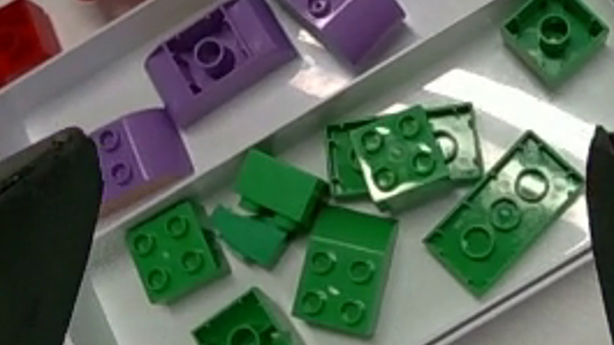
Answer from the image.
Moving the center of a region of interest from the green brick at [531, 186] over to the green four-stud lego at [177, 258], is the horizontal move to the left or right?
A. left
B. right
A.
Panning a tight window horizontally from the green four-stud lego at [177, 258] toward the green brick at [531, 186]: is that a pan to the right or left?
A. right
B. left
A.
